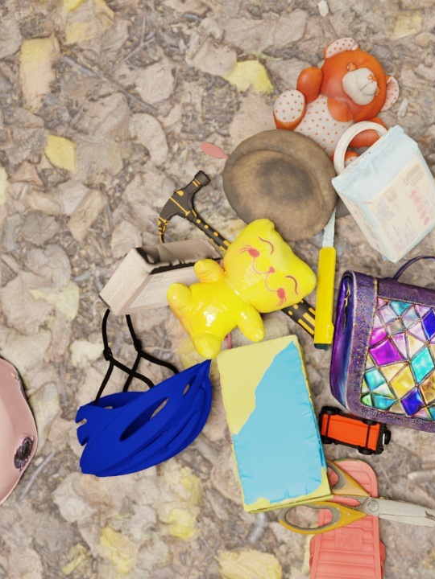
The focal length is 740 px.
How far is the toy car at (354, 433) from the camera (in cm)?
102.5
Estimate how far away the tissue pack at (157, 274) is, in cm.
99.6
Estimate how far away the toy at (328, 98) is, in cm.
103.5
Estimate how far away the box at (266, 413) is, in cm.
100.2
